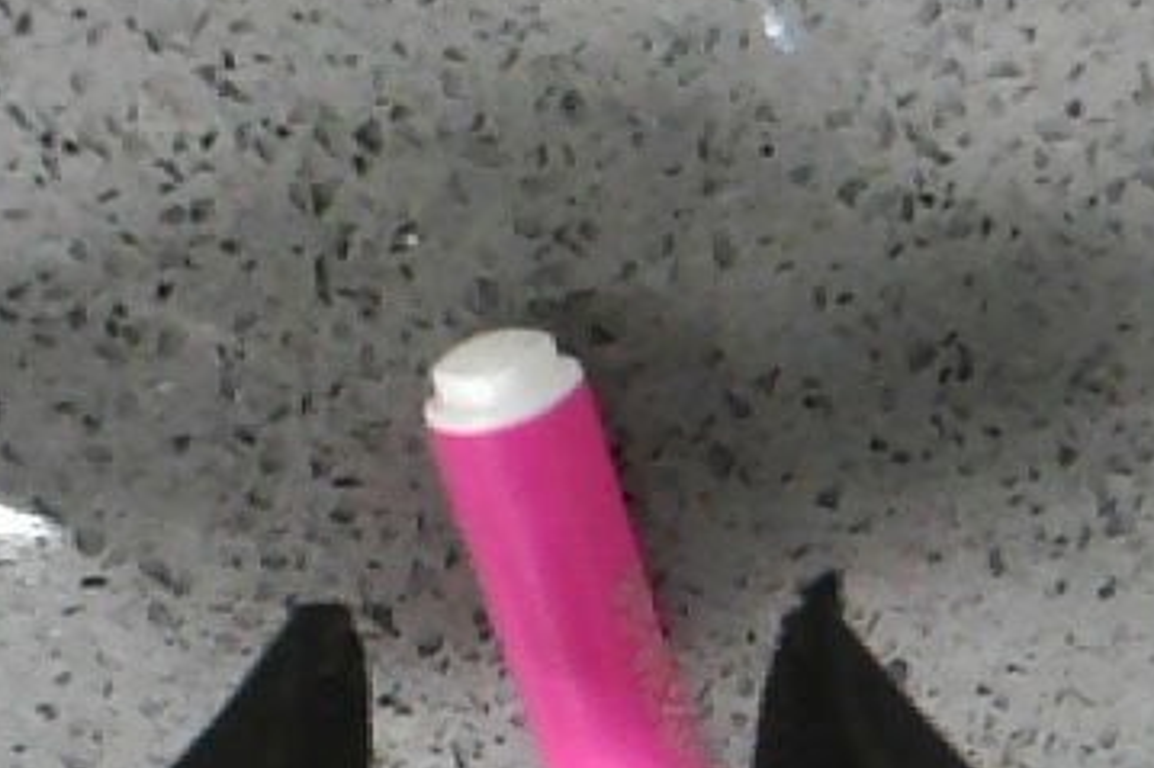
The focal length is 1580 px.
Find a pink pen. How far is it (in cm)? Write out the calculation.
Position in the image: (515, 419)
Edges: (545, 749), (690, 704)
Apparent span = sqrt((690 - 545)^2 + (749 - 704)^2) = 152 px
Actual span: about 1.5 cm
Distance = focal length * actual span / apparent span = 1580 * 1.5 / 152 = 15.6 cm
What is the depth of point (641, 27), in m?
0.152
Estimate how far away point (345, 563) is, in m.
0.156
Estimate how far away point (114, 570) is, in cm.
15.2
